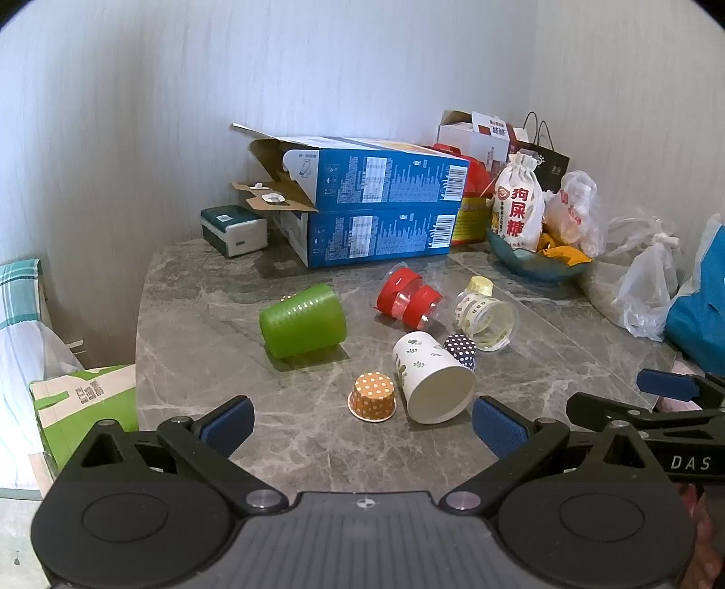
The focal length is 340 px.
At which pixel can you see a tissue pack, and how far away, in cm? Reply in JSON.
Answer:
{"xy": [233, 229], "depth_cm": 55.7}

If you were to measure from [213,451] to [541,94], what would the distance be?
4.143 feet

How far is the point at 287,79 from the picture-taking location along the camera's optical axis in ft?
1.864

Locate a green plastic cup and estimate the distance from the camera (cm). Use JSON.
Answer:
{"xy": [302, 321], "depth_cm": 35.8}

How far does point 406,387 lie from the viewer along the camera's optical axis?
307mm

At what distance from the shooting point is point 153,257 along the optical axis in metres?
0.574

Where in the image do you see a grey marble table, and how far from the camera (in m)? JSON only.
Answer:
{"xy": [290, 435], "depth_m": 0.295}

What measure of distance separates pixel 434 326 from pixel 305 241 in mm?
253

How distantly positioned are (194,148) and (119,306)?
396mm

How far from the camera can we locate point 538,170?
83.9cm

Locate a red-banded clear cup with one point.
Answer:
(408, 298)

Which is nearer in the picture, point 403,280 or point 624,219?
point 403,280

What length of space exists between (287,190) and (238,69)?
295mm

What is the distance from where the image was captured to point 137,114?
45.4 cm

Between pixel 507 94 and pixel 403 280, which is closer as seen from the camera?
pixel 403 280

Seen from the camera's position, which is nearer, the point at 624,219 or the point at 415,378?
the point at 415,378

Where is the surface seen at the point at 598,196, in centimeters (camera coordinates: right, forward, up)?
(45.6, 50.4, 23.9)

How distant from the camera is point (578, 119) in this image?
2.473 ft

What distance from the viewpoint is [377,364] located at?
389 millimetres

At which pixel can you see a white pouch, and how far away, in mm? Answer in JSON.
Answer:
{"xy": [519, 209], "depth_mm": 562}

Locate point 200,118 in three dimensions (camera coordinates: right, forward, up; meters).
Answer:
(-0.321, 0.529, 0.403)

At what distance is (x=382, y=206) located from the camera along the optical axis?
55.3 centimetres
